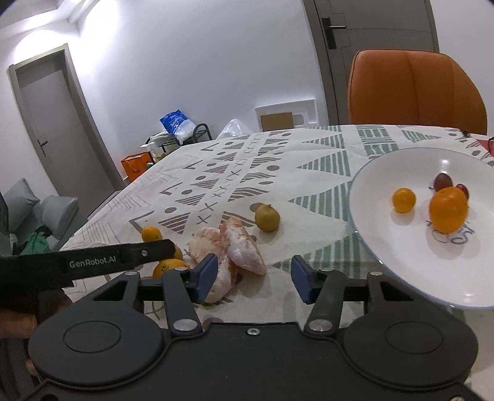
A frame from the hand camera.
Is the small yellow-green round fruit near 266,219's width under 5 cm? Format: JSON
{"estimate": true}
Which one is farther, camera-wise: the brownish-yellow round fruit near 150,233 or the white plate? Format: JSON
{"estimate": "brownish-yellow round fruit"}
